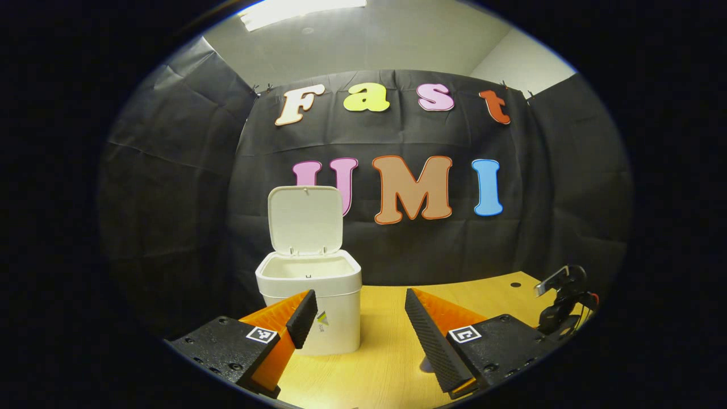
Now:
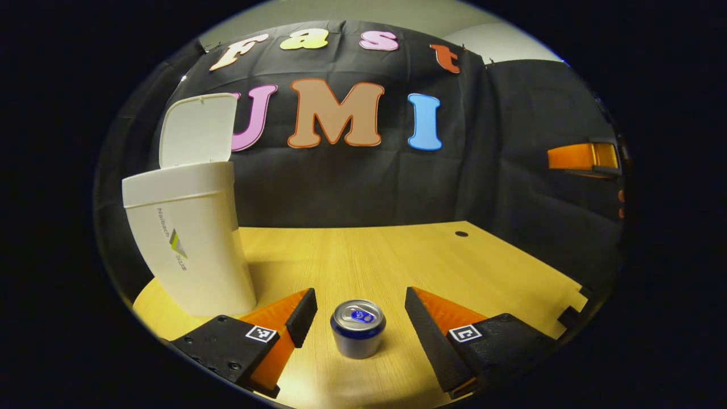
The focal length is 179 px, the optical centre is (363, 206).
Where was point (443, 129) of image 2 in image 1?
[503, 192]
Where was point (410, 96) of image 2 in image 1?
[473, 163]
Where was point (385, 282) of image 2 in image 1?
hidden
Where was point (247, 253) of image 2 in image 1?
hidden
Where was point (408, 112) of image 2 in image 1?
[473, 180]
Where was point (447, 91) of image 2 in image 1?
[503, 147]
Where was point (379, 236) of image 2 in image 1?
[450, 292]
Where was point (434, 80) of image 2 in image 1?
[491, 139]
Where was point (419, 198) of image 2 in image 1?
[483, 257]
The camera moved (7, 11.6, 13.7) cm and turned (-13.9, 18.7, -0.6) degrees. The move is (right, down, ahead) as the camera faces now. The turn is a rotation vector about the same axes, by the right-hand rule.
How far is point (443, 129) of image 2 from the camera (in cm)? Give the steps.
In image 1: (503, 192)
Lens distortion: too large to triangulate
Depth: about 59.1 cm
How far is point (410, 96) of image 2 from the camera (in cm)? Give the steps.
In image 1: (473, 163)
Lens distortion: too large to triangulate
Depth: about 54.1 cm
